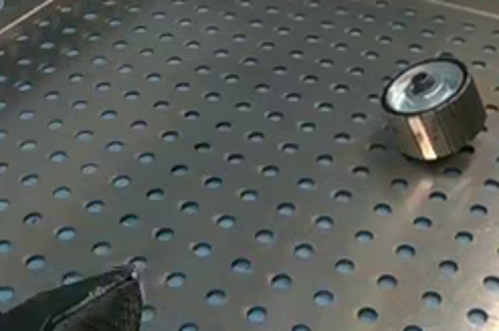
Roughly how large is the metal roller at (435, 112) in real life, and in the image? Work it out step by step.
Actual span ≈ 3.6 cm
Endpoints: (416, 66), (452, 151)
Span in pixels = √((452 − 416)² + (151 − 66)²) = 92 px
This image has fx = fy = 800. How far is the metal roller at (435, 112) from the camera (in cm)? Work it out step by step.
Distance = focal length × actual span / span in pixels = 800 × 3.6 / 92 = 31.3 cm
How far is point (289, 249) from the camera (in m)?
0.267
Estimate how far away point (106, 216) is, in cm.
27.8
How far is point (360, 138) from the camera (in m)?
0.310
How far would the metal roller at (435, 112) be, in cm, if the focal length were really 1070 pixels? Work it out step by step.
Distance = focal length × actual span / span in pixels = 1070 × 3.6 / 92 = 41.9 cm
